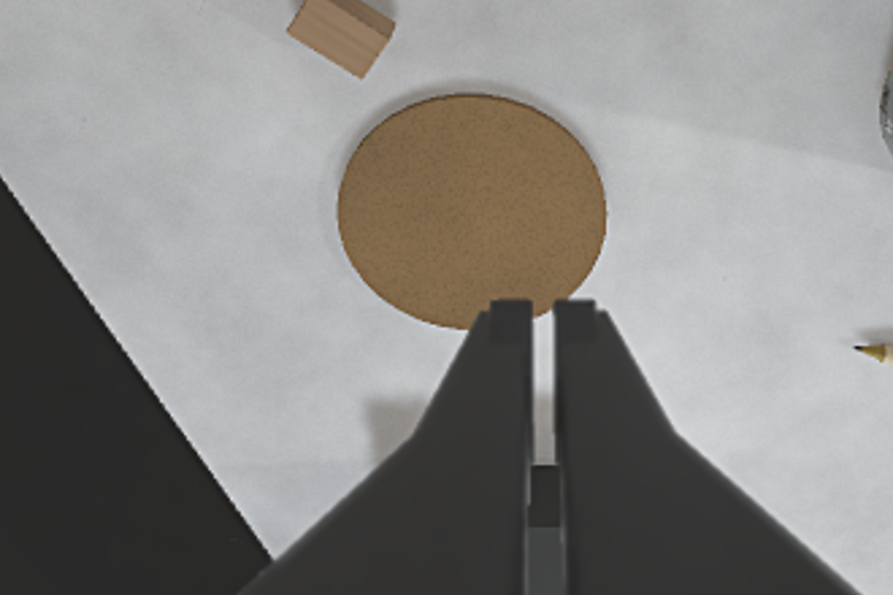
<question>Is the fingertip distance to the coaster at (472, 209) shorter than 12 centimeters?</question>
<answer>no</answer>
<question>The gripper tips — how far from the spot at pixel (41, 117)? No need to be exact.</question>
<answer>about 32 centimeters</answer>
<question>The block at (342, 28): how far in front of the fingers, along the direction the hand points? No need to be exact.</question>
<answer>about 23 centimeters</answer>
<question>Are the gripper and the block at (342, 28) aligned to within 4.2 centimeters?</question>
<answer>no</answer>
